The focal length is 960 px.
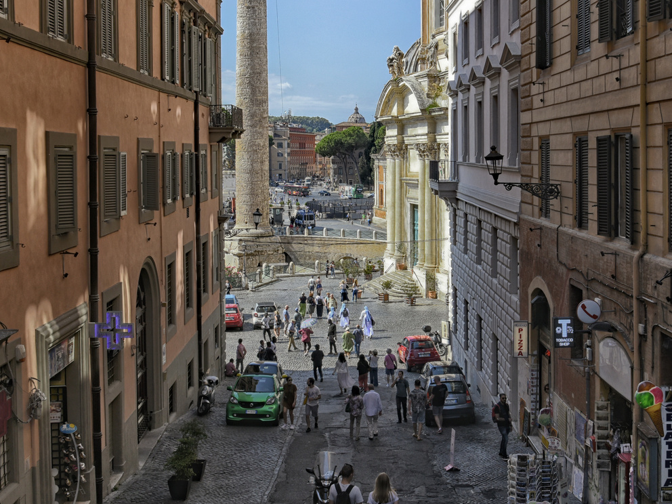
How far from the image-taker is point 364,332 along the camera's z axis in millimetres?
39929

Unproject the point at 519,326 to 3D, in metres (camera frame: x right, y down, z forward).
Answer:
(3.91, 1.58, 20.32)

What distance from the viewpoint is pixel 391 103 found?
61021 millimetres

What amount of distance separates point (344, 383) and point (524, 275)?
8310mm

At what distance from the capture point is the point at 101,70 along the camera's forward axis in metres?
16.8

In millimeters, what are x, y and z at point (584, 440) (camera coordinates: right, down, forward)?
(4206, 3186, 16152)

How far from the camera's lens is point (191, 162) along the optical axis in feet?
86.8

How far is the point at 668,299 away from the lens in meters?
12.4

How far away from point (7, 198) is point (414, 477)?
398 inches

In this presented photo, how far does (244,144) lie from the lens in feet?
238

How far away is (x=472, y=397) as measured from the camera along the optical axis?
28.6 m

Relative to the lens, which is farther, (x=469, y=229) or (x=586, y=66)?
(x=469, y=229)

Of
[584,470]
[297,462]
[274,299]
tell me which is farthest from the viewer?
[274,299]

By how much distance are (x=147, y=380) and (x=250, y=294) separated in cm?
3664

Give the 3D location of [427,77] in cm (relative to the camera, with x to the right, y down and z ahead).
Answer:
(523, -994, 5444)

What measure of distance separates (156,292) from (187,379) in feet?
15.5

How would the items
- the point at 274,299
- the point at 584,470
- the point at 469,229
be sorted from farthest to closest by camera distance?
the point at 274,299 > the point at 469,229 > the point at 584,470

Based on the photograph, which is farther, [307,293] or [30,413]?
[307,293]

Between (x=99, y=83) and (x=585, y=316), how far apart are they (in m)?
9.16

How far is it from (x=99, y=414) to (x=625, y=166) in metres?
9.48

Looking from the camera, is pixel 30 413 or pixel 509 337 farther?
pixel 509 337

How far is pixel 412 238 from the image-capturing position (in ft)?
203

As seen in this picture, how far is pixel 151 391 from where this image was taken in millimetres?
21433
